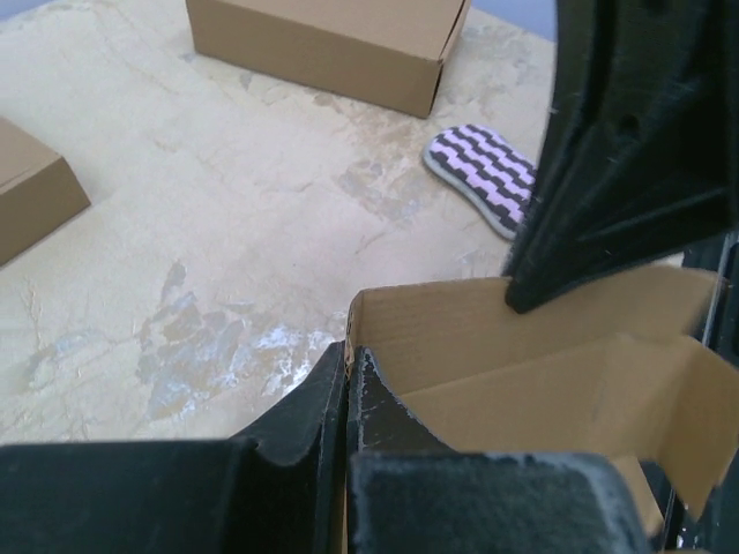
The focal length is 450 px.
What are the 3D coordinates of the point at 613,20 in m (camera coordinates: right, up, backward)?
(0.065, 0.071, -0.121)

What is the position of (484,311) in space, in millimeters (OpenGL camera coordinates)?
(41, -12, -173)

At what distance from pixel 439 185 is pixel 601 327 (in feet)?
0.78

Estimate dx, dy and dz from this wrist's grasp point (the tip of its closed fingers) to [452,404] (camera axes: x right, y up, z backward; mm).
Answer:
(39, -26, -36)

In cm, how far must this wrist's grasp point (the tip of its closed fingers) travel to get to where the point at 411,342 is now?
2.6

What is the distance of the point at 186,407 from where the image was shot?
28.0 cm

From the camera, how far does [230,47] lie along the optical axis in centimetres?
45.5

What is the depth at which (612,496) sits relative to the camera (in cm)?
3.2

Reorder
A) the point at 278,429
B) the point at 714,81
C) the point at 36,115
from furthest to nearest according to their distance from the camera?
1. the point at 36,115
2. the point at 714,81
3. the point at 278,429

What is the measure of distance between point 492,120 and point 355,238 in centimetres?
22.2

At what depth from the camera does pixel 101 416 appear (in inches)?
10.66

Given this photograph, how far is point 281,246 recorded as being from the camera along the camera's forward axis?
354 mm

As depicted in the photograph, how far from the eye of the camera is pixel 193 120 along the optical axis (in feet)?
1.37

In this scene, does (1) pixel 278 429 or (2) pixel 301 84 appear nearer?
(1) pixel 278 429

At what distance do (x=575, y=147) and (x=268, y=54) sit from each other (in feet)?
1.29

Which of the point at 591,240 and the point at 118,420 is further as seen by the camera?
the point at 118,420

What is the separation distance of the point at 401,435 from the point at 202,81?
472 mm

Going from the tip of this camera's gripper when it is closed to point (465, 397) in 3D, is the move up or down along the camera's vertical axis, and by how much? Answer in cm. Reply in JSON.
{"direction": "down", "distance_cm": 2.4}

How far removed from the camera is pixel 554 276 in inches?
6.52

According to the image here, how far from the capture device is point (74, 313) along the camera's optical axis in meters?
0.30

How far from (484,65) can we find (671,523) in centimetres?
48.1

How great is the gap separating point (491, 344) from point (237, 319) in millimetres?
197

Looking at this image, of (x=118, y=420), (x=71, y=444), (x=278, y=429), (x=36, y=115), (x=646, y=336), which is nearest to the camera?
(x=71, y=444)

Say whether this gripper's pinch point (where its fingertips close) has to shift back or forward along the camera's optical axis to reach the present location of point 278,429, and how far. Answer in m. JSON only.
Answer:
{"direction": "back", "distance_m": 0.068}

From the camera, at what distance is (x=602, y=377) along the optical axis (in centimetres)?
22.2

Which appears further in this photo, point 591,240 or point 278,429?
point 591,240

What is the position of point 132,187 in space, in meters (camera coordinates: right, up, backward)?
(-0.202, 0.077, -0.368)
